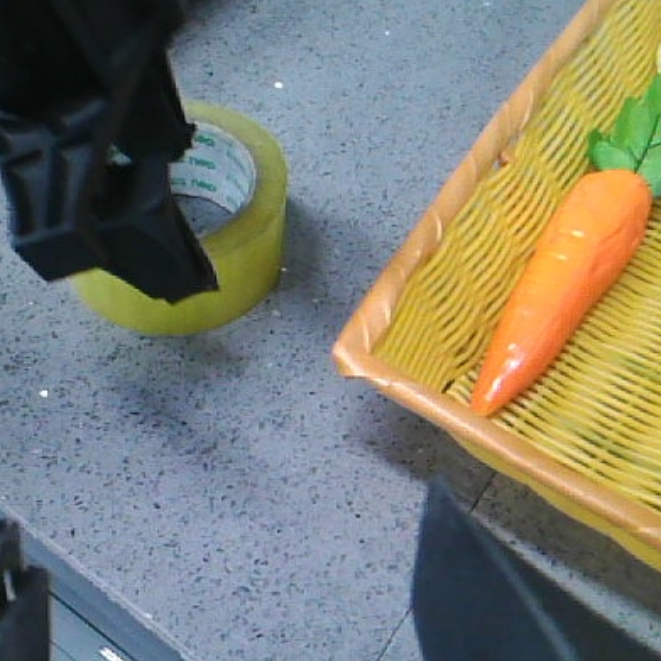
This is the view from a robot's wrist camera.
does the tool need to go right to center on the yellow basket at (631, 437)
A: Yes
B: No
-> A
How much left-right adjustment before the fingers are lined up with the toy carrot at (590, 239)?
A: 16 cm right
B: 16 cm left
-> A
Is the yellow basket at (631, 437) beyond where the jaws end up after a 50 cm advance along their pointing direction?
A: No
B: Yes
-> A
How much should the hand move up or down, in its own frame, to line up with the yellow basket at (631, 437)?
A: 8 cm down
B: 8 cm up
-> A
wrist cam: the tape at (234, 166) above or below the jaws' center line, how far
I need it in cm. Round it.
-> 1 cm up
